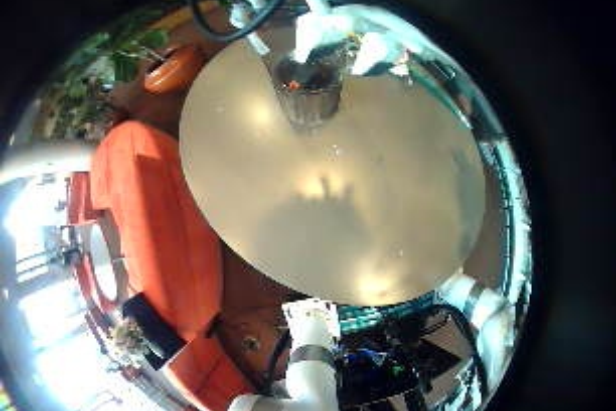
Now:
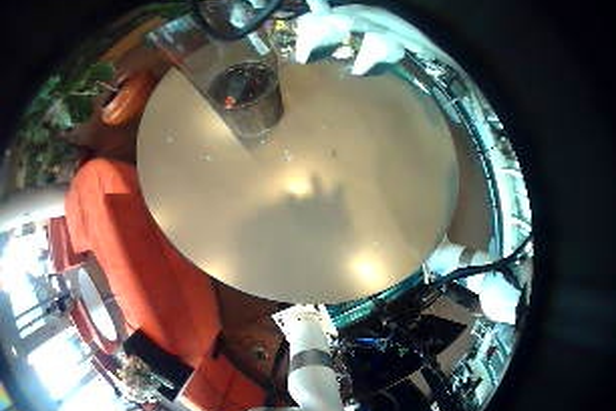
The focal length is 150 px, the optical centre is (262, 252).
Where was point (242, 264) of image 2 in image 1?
[268, 248]
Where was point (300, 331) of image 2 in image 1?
[308, 325]
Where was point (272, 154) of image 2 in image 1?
[321, 145]
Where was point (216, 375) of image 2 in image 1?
[204, 354]
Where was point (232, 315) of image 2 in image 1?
[234, 299]
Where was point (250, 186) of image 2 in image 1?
[293, 171]
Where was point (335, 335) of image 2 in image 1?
[337, 338]
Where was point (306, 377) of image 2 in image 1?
[307, 371]
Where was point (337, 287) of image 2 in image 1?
[354, 289]
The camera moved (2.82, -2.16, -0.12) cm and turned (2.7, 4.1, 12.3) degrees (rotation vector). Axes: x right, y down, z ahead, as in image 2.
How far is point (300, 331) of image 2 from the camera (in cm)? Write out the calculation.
Same point in image 1: (308, 325)
Lens distortion: too large to triangulate
Depth ≈ 32.9 cm
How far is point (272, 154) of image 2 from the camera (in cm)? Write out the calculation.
Same point in image 1: (321, 145)
Lens distortion: too large to triangulate
Depth ≈ 24.8 cm
